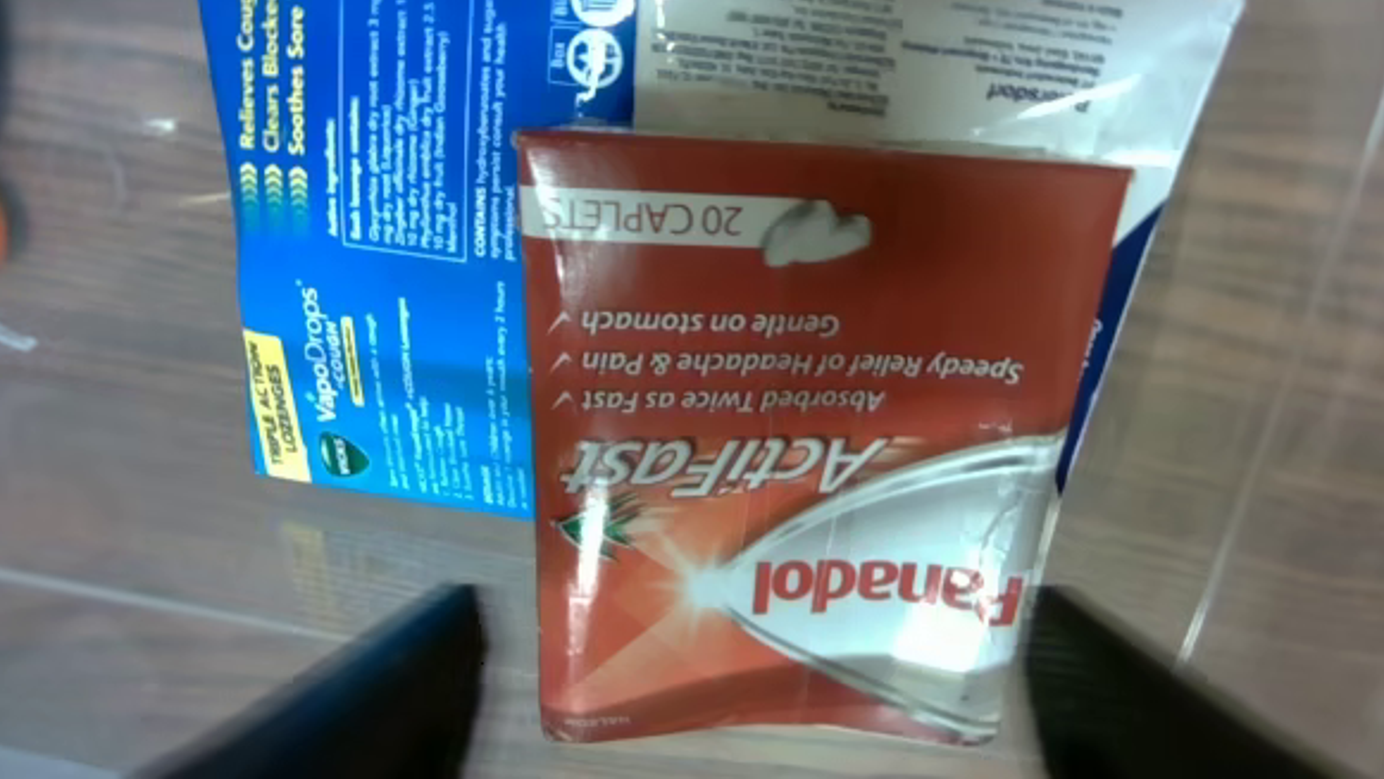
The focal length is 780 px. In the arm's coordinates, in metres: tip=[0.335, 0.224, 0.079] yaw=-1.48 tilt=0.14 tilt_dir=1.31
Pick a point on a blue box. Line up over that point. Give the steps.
Blue box: pixel (370, 206)
Going straight down, the gripper lands at: (756, 559)
Error right in the picture: about -0.075 m
Error up in the picture: about 0.039 m
Picture right, in the arm's axes = (cos(yaw), sin(yaw)) = (cos(-1.48), sin(-1.48)) = (0.091, -0.996)
Picture up, in the arm's axes = (-sin(yaw), cos(yaw)) = (0.996, 0.091)
Move = error right * picture right + error up * picture up = -0.075 * (0.091, -0.996) + 0.039 * (0.996, 0.091) = (0.032, 0.078) m
New position = tip + move = (0.335, 0.224) + (0.032, 0.078) = (0.367, 0.302) m
Distance to move = sqrt(0.032^2 + 0.078^2) = 0.084 m
Already lined up (within 0.02 m)? 0.084 >= 0.02, so no
